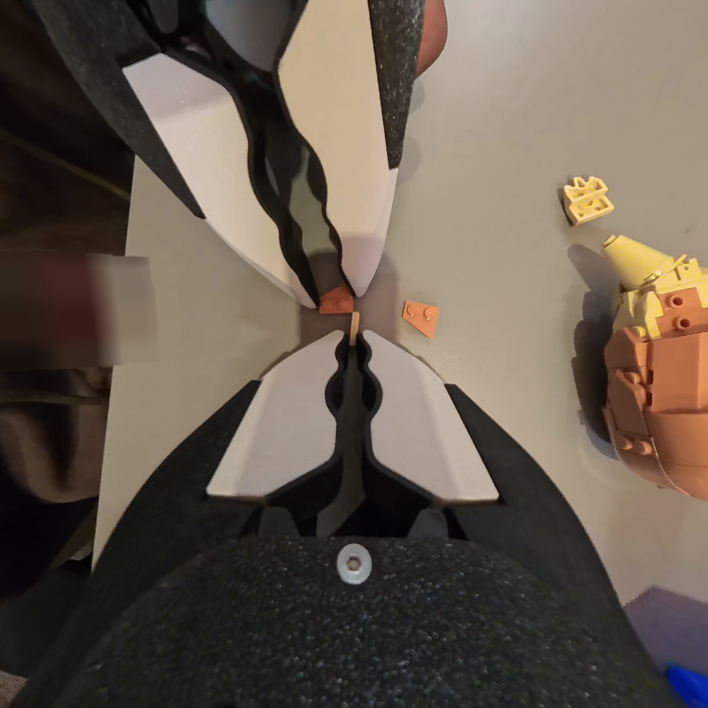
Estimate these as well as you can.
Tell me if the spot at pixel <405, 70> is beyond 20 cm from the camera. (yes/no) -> No
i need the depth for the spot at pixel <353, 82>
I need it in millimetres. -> Roughly 81 mm
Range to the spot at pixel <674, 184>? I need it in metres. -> Roughly 0.137 m
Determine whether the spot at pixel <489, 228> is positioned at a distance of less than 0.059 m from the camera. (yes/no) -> No
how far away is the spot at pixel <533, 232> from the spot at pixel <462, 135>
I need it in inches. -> Roughly 2.3 in
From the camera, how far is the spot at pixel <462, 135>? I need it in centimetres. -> Roughly 14.6 cm
